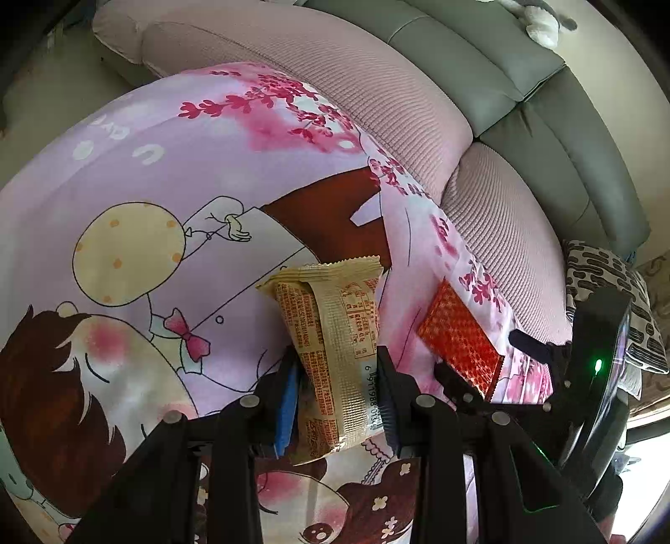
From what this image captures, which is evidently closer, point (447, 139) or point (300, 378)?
point (300, 378)

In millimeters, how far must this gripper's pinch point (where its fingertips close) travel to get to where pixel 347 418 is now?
38

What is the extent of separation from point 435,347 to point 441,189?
270 mm

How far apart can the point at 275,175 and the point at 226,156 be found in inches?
1.47

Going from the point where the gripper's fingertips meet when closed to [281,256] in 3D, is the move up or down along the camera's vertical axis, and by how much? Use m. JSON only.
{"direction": "up", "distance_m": 0.053}

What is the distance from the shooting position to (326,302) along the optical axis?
0.348 feet

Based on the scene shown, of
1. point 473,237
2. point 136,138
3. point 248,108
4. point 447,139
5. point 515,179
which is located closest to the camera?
point 136,138

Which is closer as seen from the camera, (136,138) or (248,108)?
(136,138)

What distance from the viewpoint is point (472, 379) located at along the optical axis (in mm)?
194

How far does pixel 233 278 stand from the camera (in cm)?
12.5

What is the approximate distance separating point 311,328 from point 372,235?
0.341 ft

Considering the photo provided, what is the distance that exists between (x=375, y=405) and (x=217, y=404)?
0.08 metres

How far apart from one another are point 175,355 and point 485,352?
0.25 m

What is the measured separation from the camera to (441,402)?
0.07 m

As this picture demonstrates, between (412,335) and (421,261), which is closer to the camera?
(412,335)

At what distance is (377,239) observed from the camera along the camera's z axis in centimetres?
18.5

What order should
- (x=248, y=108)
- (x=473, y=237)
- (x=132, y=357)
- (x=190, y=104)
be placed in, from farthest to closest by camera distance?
(x=473, y=237) → (x=248, y=108) → (x=190, y=104) → (x=132, y=357)

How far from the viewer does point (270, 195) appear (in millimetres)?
152

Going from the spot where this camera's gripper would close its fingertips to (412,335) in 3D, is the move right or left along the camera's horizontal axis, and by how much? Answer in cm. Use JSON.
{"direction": "right", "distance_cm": 5.7}

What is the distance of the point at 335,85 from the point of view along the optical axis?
0.28m

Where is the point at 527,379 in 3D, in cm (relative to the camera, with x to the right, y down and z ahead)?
(26.6, 12.6, 26.2)

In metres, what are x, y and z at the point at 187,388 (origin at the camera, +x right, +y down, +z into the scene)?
(-0.070, 0.048, 0.102)

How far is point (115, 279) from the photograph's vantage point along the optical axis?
0.09m

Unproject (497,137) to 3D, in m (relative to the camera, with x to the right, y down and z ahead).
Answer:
(0.509, -0.468, 0.577)

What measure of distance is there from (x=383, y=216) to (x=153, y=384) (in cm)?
19.4

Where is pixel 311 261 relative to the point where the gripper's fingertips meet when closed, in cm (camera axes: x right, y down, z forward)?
(-1.3, -5.0, 2.0)

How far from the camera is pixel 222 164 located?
5.60 inches
